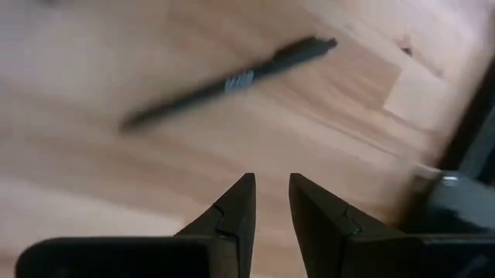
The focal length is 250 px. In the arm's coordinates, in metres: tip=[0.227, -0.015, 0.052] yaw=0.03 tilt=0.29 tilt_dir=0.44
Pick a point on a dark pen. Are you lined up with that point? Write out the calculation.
Dark pen: at (231, 77)
Where the gripper would land: (241, 143)
Error right in the picture ≈ -0.007 m
Error up in the picture ≈ 0.044 m
Picture right, in the arm's axes = (cos(yaw), sin(yaw)) = (cos(0.03), sin(0.03)) = (1.000, 0.030)
Picture up, in the arm's axes = (-sin(yaw), cos(yaw)) = (-0.030, 1.000)
Move = error right × picture right + error up × picture up = -0.007 × (1.000, 0.030) + 0.044 × (-0.030, 1.000) = (-0.008, 0.044) m
New position = tip + move = (0.227, -0.015) + (-0.008, 0.044) = (0.219, 0.029) m
Distance to move = √((-0.008)² + 0.044²) = 0.045 m
Lined up (within 0.02 m)? 0.045 ≥ 0.02, so no
